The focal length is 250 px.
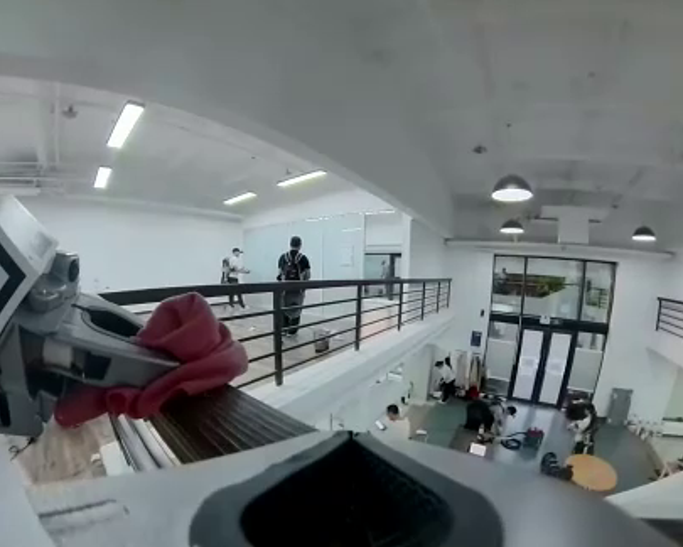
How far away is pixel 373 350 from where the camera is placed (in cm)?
294.4

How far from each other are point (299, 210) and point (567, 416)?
913.7cm

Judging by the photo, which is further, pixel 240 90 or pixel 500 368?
pixel 500 368

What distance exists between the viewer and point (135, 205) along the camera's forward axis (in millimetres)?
5296

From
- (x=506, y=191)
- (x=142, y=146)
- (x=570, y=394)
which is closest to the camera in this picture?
(x=506, y=191)

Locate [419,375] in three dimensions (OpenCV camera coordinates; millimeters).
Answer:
(2092, 2722, 6266)

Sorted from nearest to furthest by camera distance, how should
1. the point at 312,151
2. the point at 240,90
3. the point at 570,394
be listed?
1. the point at 240,90
2. the point at 312,151
3. the point at 570,394

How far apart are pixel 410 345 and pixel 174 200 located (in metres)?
6.57

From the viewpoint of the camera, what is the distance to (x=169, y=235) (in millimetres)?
6030

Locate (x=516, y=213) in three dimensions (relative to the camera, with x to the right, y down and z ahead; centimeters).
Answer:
(472.4, -176.1, 607.3)

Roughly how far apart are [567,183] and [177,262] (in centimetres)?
945.3

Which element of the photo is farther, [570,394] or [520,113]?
[570,394]

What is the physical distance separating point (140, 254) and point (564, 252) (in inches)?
418.39

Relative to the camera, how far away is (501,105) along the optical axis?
2925 millimetres

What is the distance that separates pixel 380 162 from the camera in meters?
2.98

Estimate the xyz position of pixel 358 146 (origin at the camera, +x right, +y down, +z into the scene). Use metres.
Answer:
(0.166, -1.345, 2.585)

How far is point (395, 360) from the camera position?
3.33 m

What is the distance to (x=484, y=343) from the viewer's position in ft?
20.85

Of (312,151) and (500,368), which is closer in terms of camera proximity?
(312,151)

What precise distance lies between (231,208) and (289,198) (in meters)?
2.11

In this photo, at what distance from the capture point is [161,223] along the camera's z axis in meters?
5.84

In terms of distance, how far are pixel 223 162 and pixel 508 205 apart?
7046mm

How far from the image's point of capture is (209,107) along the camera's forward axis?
1.38 m
